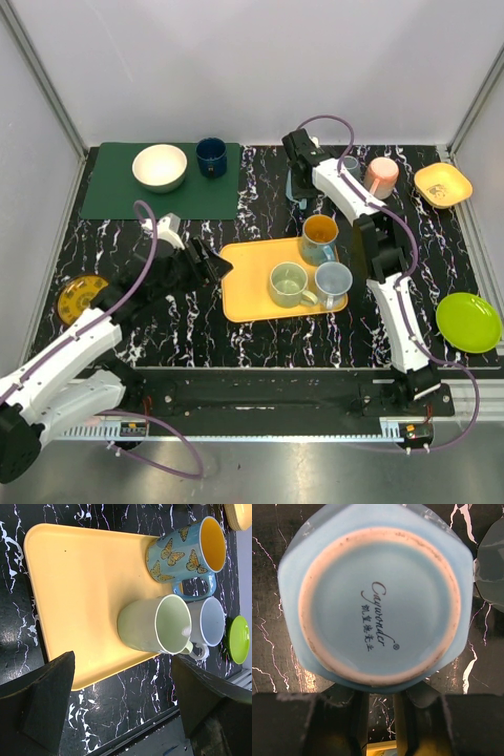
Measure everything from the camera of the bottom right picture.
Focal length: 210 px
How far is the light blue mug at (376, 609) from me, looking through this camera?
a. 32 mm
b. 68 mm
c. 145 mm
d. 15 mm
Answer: b
